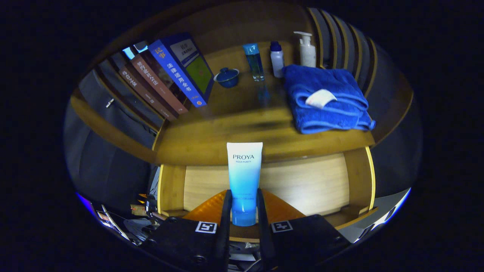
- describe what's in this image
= A gripper holds a white-and-blue PROYA tube in front of a wooden shelf with books or binders on the left, a few bottles at the back and a folded blue towel with a white item on top at the right.
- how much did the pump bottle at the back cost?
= Can't tell from a photo.
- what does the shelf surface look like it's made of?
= It looks like wood, or a wood-effect board.
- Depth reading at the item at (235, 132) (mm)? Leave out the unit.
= 252
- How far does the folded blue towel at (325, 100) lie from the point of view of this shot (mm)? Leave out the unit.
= 148
